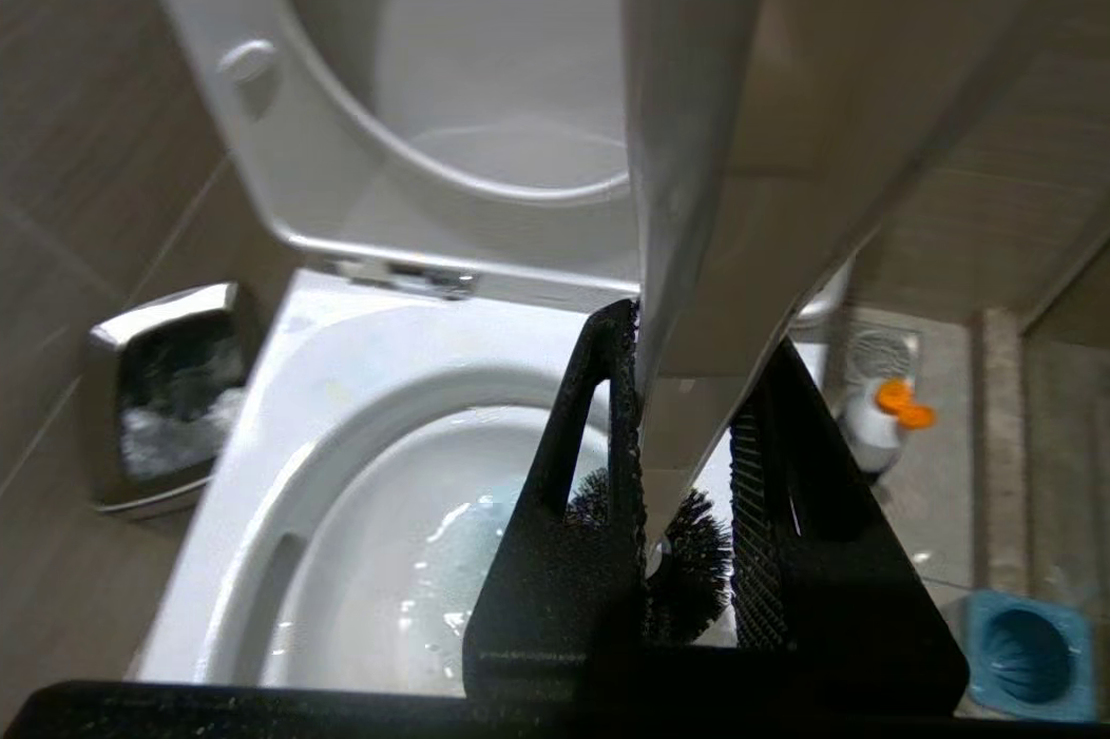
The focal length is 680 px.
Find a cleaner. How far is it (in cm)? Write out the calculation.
Pixel: (880, 413)
Endpoints: (852, 393), (904, 444)
Apparent span = √((904 − 852)² + (444 − 393)²) = 73 px
Actual span ≈ 6.6 cm
Depth = focal length × actual span / apparent span = 680 × 6.6 / 73 = 61.5 cm
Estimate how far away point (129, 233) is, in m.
0.703
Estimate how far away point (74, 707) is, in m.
0.047
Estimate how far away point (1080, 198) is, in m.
0.689
